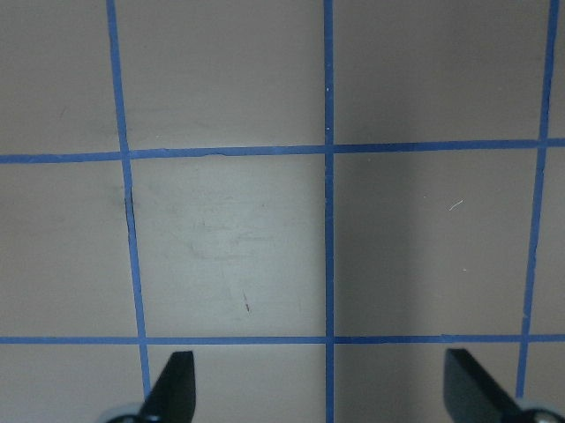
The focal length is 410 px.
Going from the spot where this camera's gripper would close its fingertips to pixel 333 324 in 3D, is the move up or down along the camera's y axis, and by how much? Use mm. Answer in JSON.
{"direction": "down", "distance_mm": 84}

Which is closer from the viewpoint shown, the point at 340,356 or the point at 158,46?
the point at 158,46

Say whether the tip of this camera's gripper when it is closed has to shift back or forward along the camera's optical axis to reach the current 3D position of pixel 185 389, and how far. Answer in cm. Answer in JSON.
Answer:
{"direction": "back", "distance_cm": 2.7}

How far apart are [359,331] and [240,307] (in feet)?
0.499

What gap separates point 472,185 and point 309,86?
0.723ft

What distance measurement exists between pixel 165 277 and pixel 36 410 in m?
0.270

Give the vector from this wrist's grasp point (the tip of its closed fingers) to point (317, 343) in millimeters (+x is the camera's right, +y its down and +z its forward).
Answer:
(27, 109, 356)

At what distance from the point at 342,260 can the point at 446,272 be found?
0.126 metres

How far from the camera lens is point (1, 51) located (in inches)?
18.42

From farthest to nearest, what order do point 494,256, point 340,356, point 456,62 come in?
point 340,356 > point 494,256 > point 456,62

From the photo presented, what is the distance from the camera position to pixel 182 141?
18.82 inches

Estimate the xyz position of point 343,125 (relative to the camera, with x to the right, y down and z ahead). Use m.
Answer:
(0.066, -0.098, 0.467)

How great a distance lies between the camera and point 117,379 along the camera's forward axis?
53.7cm

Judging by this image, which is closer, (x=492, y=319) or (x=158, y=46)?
(x=158, y=46)

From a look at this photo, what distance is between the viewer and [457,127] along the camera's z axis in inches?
18.19

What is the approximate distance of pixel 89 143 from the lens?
483 mm

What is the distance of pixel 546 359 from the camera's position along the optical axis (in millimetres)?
507

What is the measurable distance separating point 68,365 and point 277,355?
10.92 inches

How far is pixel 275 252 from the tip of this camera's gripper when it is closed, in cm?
33.8

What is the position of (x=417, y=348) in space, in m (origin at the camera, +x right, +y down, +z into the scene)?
(0.164, 0.173, 0.512)

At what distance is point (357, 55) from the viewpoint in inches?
17.83

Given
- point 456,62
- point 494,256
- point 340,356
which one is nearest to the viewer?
point 456,62

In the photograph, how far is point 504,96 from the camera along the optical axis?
454 millimetres

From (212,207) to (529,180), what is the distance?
371 millimetres

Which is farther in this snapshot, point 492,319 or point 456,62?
point 492,319

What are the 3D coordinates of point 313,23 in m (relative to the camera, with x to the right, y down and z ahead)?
(0.030, -0.207, 0.449)

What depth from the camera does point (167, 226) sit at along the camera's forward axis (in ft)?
1.632
